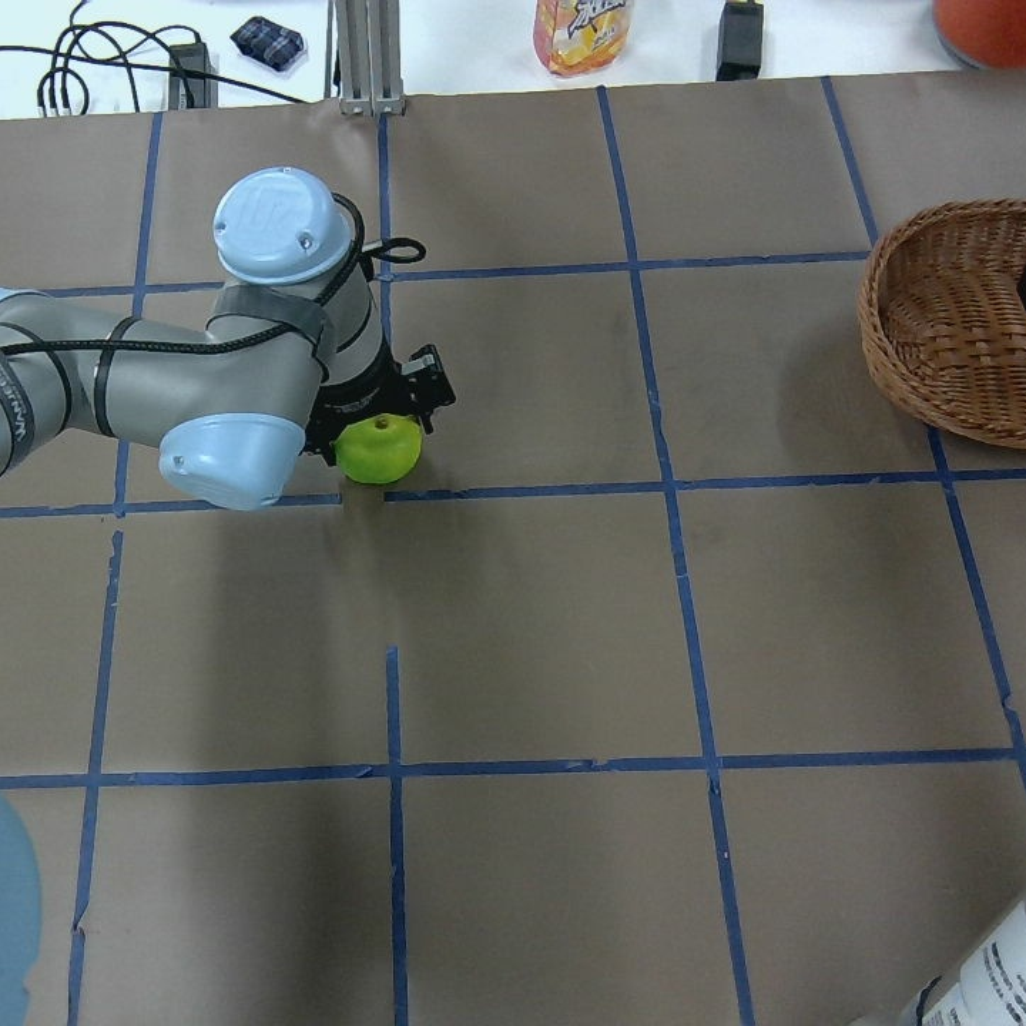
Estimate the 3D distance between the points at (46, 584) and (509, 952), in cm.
48.4
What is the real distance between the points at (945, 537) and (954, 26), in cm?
67.7
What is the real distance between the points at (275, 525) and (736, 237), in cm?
53.8
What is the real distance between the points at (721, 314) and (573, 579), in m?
0.31
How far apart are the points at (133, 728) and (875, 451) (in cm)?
68.0
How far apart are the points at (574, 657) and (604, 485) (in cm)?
15.9
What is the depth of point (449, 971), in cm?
72.1
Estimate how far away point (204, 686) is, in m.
0.83
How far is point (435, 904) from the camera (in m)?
0.74
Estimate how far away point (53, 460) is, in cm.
91.7
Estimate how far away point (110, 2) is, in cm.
128.6
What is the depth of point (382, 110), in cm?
105.2
